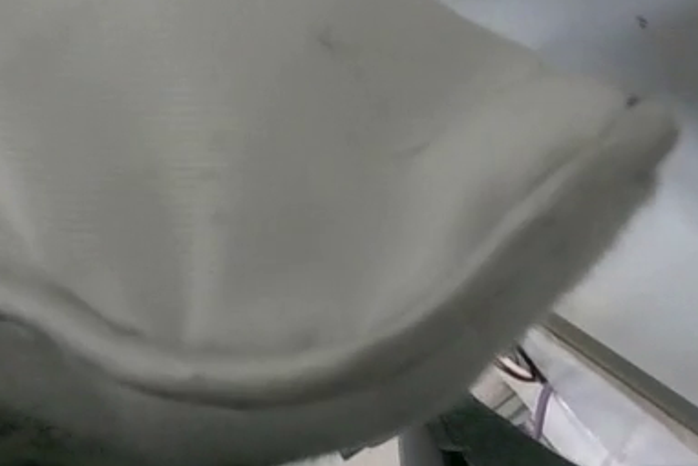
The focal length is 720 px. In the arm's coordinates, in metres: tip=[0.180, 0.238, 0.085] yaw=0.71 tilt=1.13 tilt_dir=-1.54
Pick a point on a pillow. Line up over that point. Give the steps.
Pillow: at (116, 136)
Spot straight below the gripper: (604, 143)
Offset right in the picture ≈ -0.038 m
Offset up in the picture ≈ 0.084 m
Picture right, in the arm's axes = (cos(yaw), sin(yaw)) = (cos(0.71), sin(0.71)) = (0.758, 0.652)
Picture up, in the arm's axes = (-sin(yaw), cos(yaw)) = (-0.652, 0.758)
Move = offset right · picture right + offset up · picture up = -0.038 · (0.758, 0.652) + 0.084 · (-0.652, 0.758) = (-0.084, 0.039) m
Target = tip + move = (0.180, 0.238) + (-0.084, 0.039) = (0.096, 0.277) m
Distance to move = √((-0.084)² + 0.039²) = 0.093 m
Lined up before the move (within 0.02 m)? 0.093 ≥ 0.02, so no
